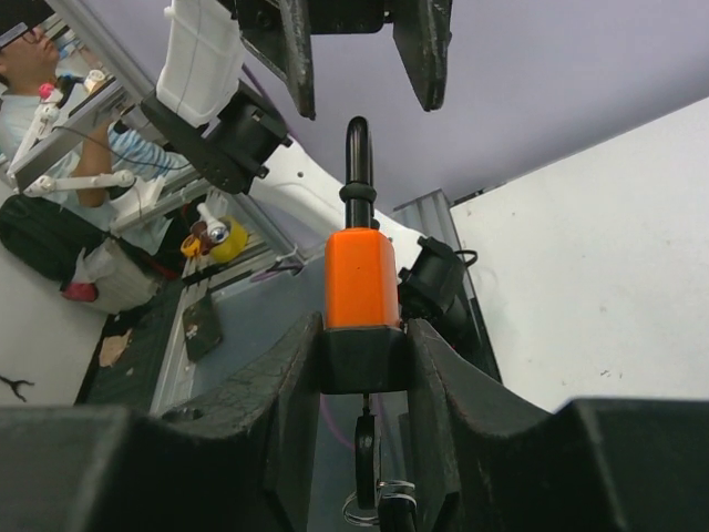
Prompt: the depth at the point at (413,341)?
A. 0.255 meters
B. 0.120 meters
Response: B

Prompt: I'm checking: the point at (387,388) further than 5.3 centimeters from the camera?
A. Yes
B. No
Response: A

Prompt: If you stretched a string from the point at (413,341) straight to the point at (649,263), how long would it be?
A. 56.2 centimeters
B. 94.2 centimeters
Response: A

